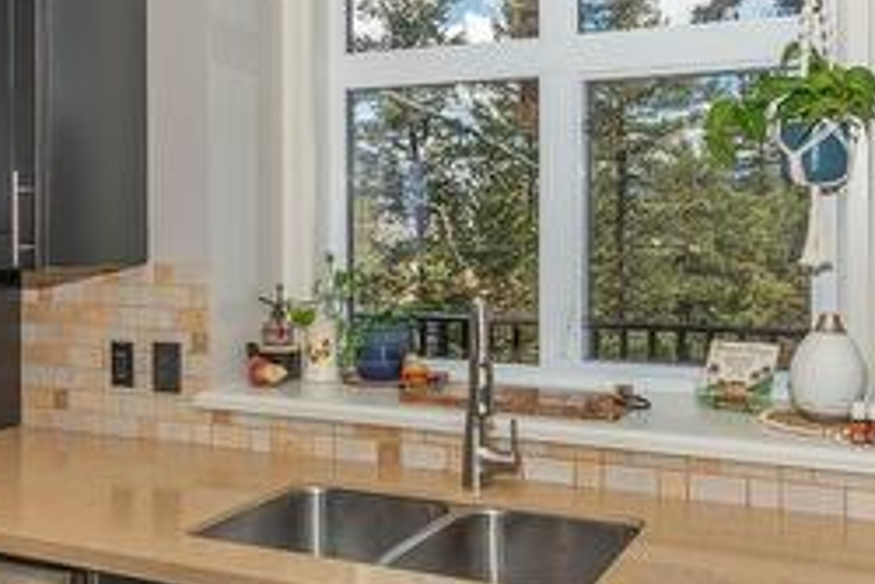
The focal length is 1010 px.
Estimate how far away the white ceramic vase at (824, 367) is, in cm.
180.0
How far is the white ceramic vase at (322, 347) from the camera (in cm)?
235.2
